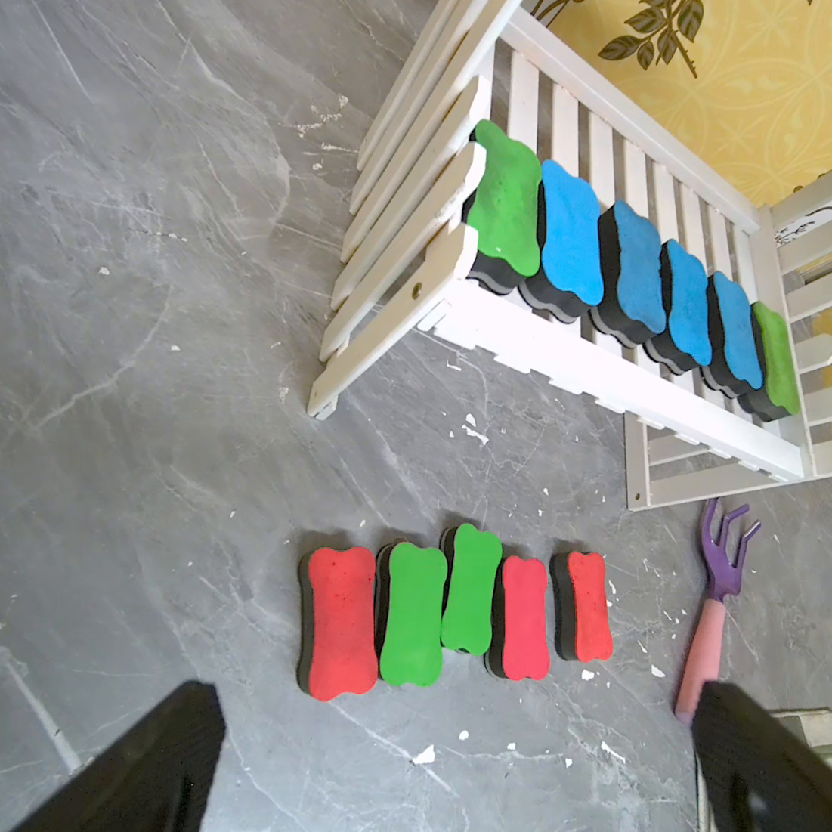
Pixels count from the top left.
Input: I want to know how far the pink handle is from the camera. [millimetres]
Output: 433
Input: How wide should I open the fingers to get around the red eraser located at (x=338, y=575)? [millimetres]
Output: 38
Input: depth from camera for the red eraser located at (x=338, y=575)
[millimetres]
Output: 273
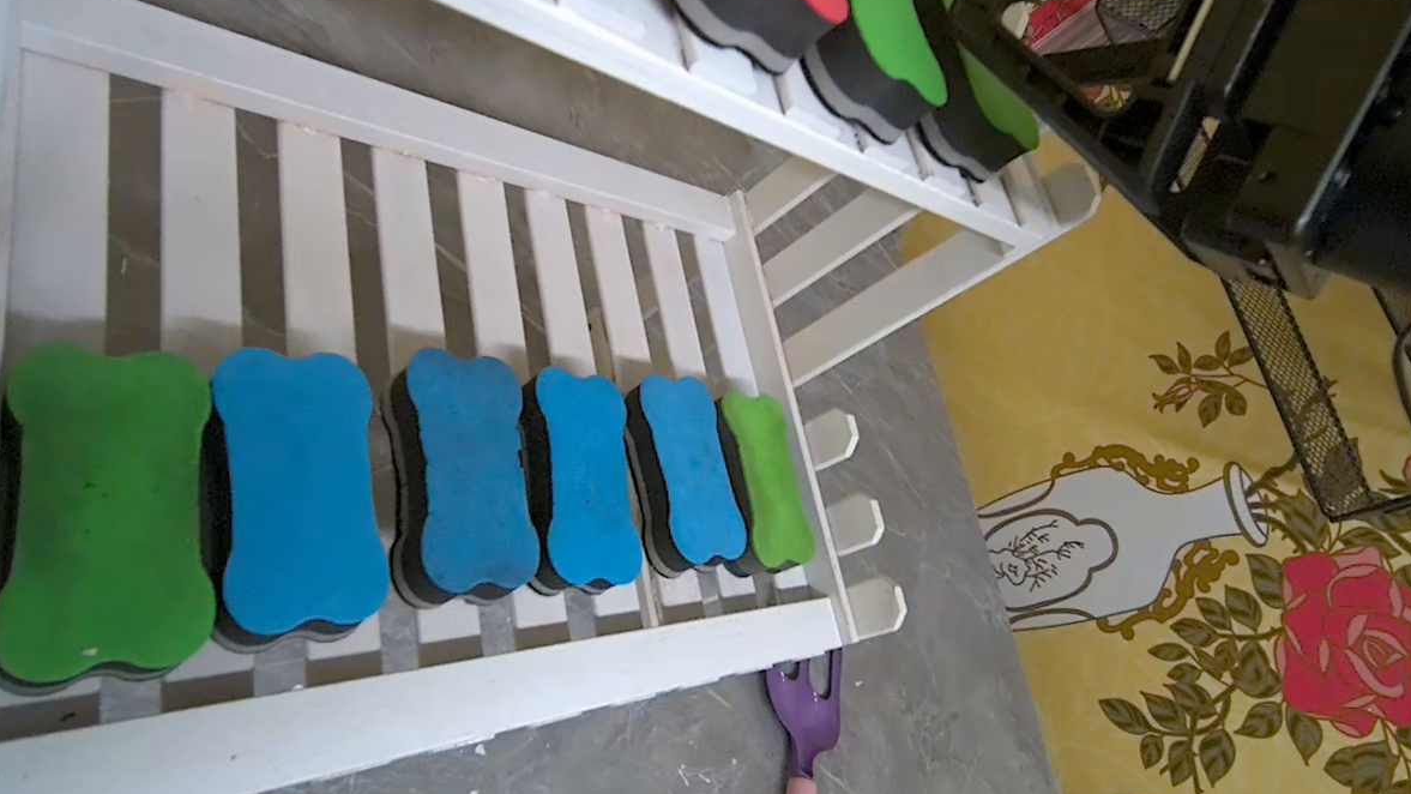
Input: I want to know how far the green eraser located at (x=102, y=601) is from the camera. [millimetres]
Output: 169
